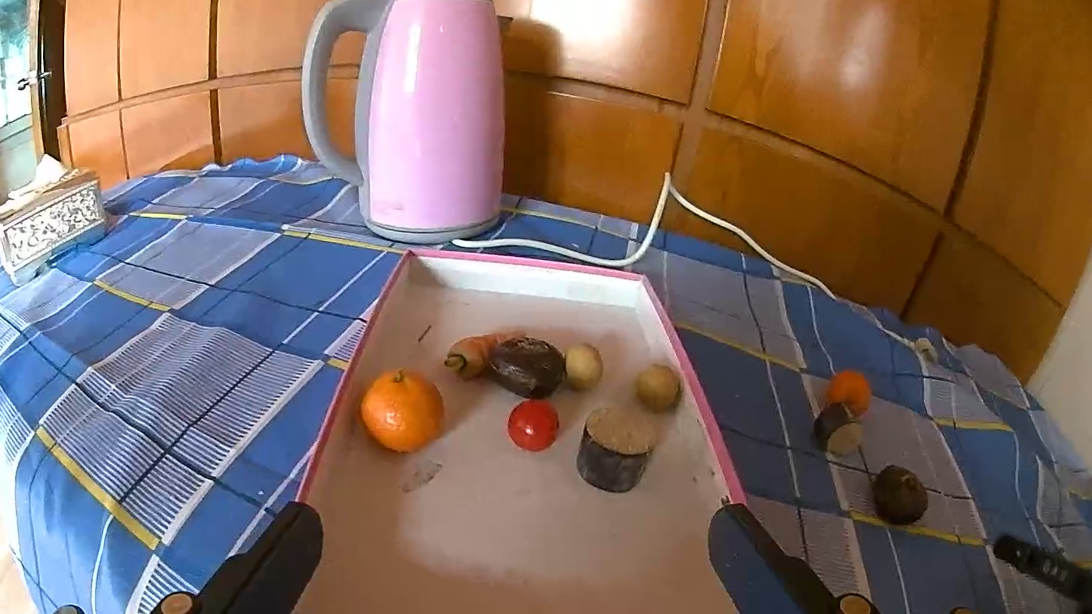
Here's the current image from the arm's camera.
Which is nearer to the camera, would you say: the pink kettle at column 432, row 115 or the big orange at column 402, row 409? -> The big orange, it seems.
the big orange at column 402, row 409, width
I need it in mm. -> It measures about 38mm.
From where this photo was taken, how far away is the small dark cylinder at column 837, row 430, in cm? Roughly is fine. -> Depth: 25cm.
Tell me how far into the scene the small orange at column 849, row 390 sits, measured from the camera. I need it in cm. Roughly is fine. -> Estimated at 28cm.
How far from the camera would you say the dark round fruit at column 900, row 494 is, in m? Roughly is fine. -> Its depth is about 0.21m.
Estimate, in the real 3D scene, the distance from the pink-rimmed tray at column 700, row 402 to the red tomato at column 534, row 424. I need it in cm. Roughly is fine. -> About 9cm, straight-line.
